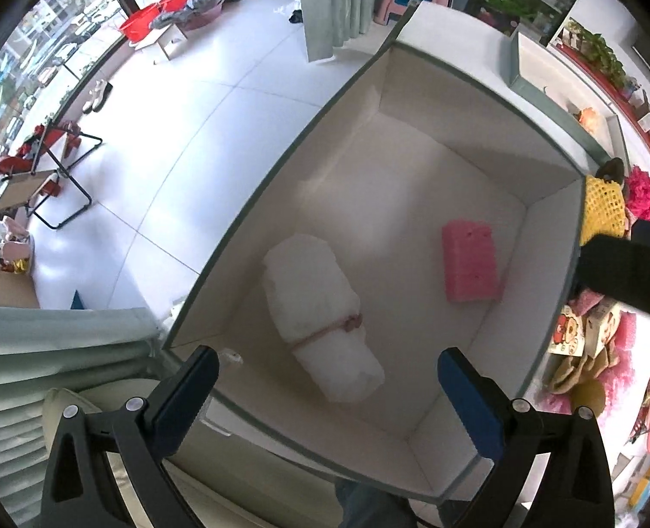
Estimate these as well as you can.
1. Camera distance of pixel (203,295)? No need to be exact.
About 14 centimetres.
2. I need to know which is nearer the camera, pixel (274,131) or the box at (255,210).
the box at (255,210)
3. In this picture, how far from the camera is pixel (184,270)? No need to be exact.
About 80 centimetres.
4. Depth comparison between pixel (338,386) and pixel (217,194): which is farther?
Pixel (217,194), I'd say.
